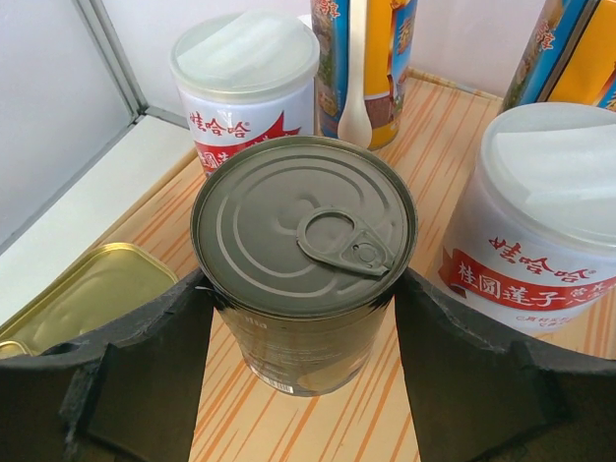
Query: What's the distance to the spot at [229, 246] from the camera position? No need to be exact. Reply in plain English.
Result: I'd estimate 121mm.
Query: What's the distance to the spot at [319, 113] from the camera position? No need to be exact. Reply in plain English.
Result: I'd estimate 295mm.
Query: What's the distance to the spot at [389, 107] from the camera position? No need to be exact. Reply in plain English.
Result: I'd estimate 269mm.
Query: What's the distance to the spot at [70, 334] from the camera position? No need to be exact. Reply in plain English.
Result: I'd estimate 165mm.
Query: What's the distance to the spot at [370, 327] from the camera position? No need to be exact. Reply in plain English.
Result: I'd estimate 133mm.
